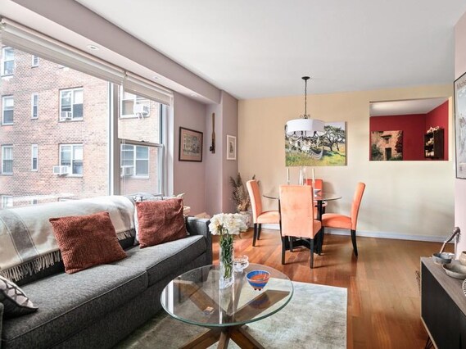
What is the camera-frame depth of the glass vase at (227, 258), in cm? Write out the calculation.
Opposite edges: (226, 234), (226, 288)
Real size across the line of sight ≈ 34.1 cm
Size in pixels = 288 − 234 = 54 px
Focal length ≈ 260 px
Distance = focal length × real size / size in pixels = 260 × 34.1 / 54 = 164.2 cm
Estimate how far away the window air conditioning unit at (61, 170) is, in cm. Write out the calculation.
Opposite edges: (52, 170), (71, 170)
Real size across the line of sight ≈ 18.1 cm
Size in pixels = 71 − 52 = 19 px
Distance = focal length × real size / size in pixels = 260 × 18.1 / 19 = 247.7 cm
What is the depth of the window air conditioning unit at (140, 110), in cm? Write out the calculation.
Opposite edges: (133, 109), (149, 109)
Real size across the line of sight ≈ 21.0 cm
Size in pixels = 149 − 133 = 16 px
Distance = focal length × real size / size in pixels = 260 × 21.0 / 16 = 341.2 cm
